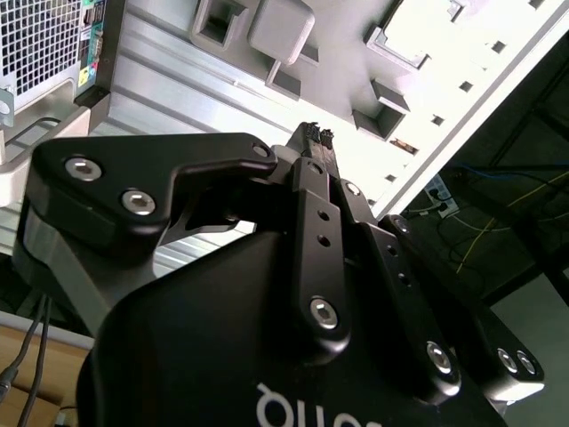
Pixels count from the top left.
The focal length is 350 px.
[request] Judging by depth only, is point (224, 307) nearer to the viewer than point (381, 106)?
[reply] Yep
[request] Compute the depth of point (164, 40) in camera coordinates.
[reply] 32.4 centimeters
[request] Now determine: point (100, 179) or point (326, 49), which is farther from the camera?
[reply] Point (326, 49)
[request] Point (266, 28) is how far from the camera?
[reply] 18.2 centimeters
